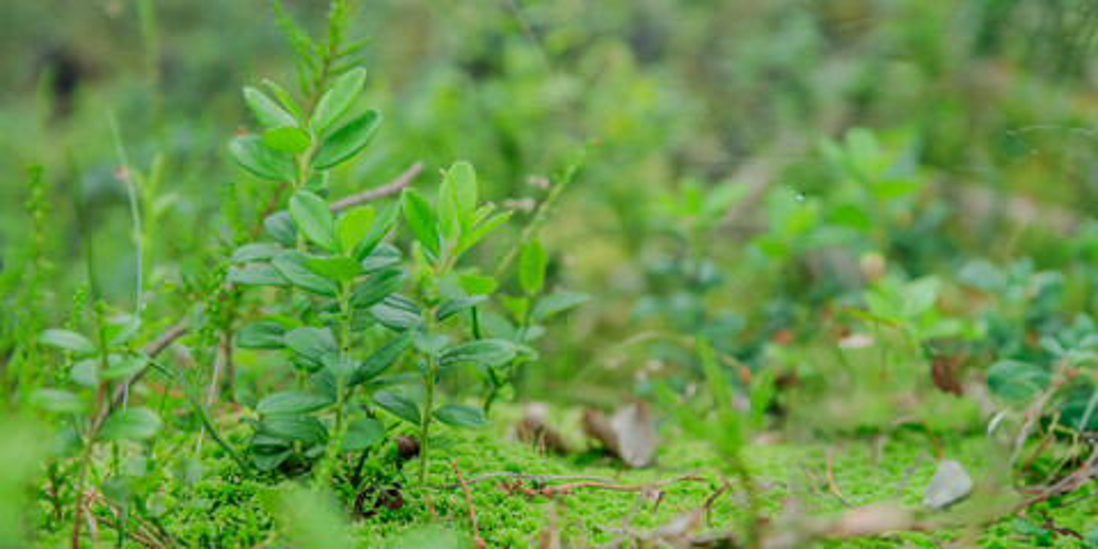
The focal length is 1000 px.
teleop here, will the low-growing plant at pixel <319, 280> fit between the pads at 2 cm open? nope
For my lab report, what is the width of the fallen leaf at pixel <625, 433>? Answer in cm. 2.2 cm
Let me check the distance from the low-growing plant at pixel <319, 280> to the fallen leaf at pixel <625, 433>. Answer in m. 0.163 m
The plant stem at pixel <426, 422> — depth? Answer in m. 0.304 m
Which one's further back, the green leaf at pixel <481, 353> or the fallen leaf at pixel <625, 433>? the fallen leaf
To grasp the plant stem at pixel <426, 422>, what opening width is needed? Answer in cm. 0.2 cm
